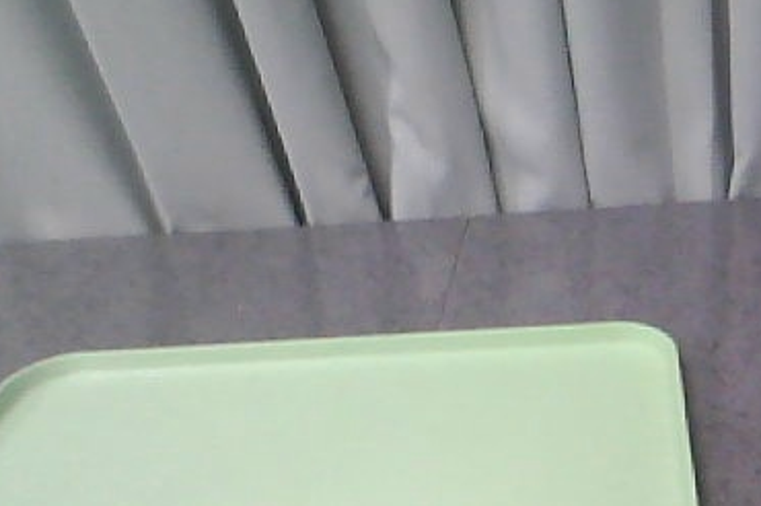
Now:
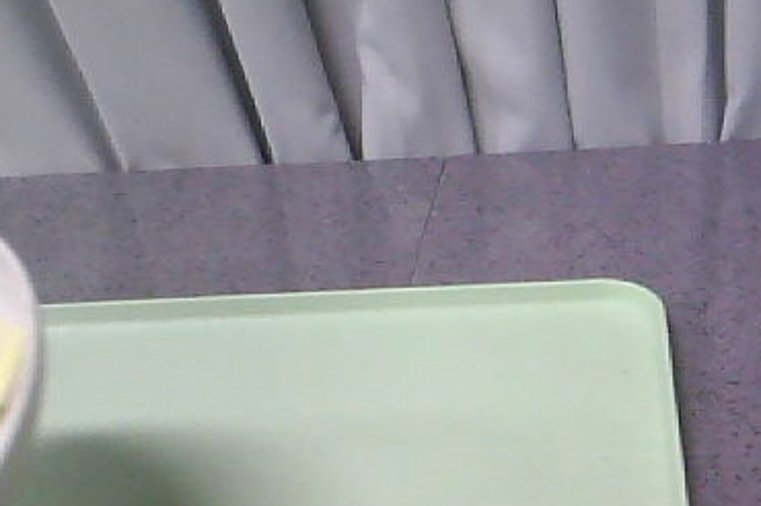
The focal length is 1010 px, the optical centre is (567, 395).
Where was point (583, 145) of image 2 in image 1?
[599, 204]
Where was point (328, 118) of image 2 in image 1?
[360, 183]
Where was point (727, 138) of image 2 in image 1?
[735, 196]
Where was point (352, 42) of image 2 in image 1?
[382, 112]
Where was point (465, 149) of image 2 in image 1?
[488, 209]
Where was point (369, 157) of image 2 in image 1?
[397, 218]
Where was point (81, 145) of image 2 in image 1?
[128, 210]
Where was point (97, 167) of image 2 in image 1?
[143, 230]
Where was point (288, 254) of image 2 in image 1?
[322, 305]
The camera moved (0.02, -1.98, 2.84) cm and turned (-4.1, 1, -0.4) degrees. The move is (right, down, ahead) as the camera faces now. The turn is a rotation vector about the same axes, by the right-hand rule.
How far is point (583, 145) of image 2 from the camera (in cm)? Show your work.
Same point in image 1: (599, 204)
Lens distortion: small
Without the rotation = (599, 204) rotated by (4.1, -1, 0.4) degrees = (583, 128)
Parallax in y = 128 - 145 = -17 px
Pixels from centre = 128 - 395 = -267 px
Depth = (focal length · move down - pixels from centre · move ahead) / parallax = (1010 · (-1.98) - (-267) · 2.84) / (-17) = (-1999.8 - (-758.28)) / (-17) = -1241.52 / (-17) = 73.0 cm
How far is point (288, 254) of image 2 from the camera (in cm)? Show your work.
Same point in image 1: (322, 305)
Lens distortion: small
Without the rotation = (322, 305) rotated by (4.1, -1, 0.4) degrees = (302, 229)
Parallax in y = 229 - 254 = -25 px
Pixels from centre = 229 - 395 = -166 px
Depth = (focal length · move down - pixels from centre · move ahead) / parallax = (1010 · (-1.98) - (-166) · 2.84) / (-25) = (-1999.8 - (-471.44)) / (-25) = -1528.36 / (-25) = 61.1 cm
